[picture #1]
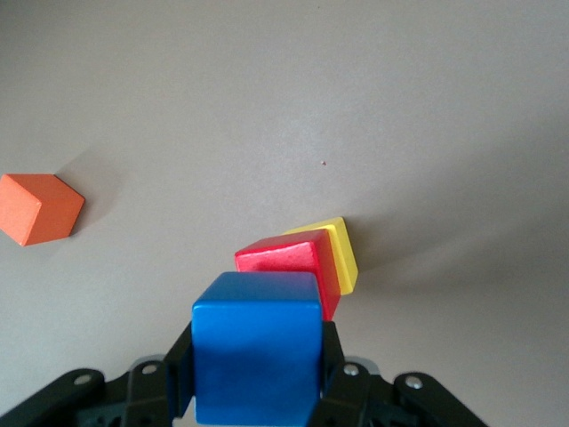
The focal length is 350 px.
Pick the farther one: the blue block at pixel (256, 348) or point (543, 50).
Point (543, 50)
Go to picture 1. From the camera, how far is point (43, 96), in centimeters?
Approximately 35.5 centimeters
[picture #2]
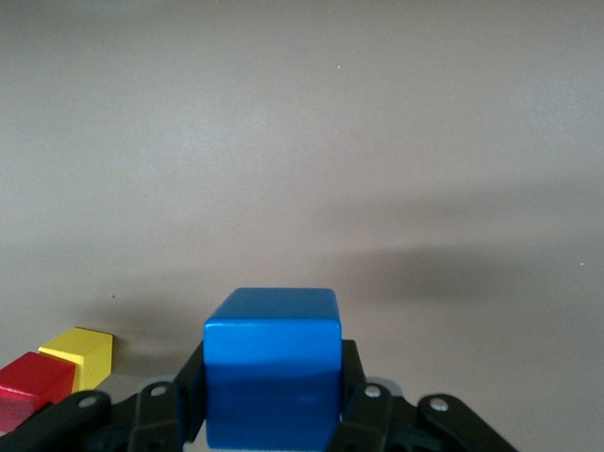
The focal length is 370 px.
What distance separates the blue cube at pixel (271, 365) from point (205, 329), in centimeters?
Approximately 2.7 centimeters
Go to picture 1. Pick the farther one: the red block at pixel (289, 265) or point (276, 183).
Point (276, 183)
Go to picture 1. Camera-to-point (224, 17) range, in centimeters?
Approximately 29.1 centimeters
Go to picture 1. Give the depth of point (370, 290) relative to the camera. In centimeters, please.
Approximately 28.2 centimeters
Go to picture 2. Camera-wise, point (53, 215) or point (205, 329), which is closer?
Point (205, 329)
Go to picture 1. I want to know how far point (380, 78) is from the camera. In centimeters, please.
Approximately 26.2 centimeters
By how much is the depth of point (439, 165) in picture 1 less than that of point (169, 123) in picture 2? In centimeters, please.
10.1 centimeters
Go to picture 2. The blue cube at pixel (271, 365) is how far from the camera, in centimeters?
Approximately 12.8 centimeters
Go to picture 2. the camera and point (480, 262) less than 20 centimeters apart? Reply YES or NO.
NO
